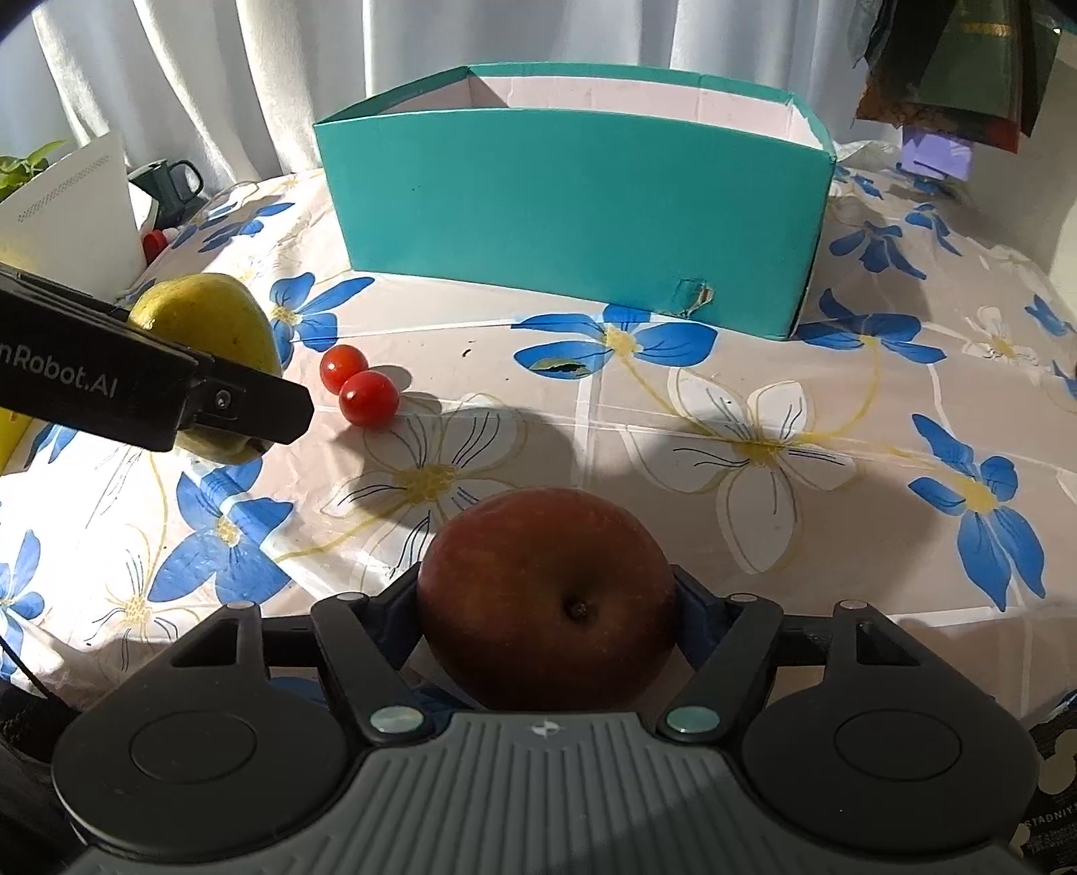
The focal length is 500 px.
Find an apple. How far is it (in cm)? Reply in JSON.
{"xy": [547, 593], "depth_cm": 9.9}
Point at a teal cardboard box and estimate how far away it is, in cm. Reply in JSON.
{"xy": [674, 192], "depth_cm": 20.7}
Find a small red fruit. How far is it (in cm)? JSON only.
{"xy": [342, 363], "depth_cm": 22.3}
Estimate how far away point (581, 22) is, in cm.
40.2
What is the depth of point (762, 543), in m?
0.17
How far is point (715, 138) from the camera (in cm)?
17.9
